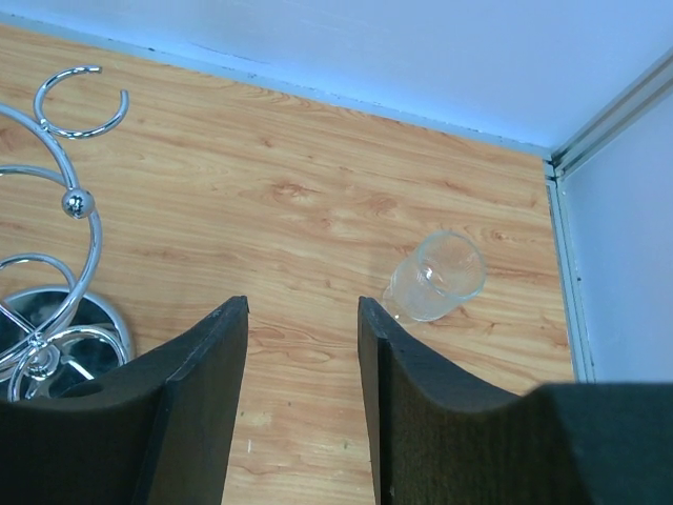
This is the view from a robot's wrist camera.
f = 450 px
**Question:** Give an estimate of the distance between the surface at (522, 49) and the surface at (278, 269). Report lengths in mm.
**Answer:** 397 mm.

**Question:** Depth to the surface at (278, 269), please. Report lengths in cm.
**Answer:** 48.8 cm.

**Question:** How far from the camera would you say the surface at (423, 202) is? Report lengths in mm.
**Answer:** 579 mm.

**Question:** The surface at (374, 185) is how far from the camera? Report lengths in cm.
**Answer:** 57.1 cm.

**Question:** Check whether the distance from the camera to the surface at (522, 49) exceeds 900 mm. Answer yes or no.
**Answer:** No.

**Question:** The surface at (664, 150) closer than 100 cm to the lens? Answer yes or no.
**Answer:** Yes.

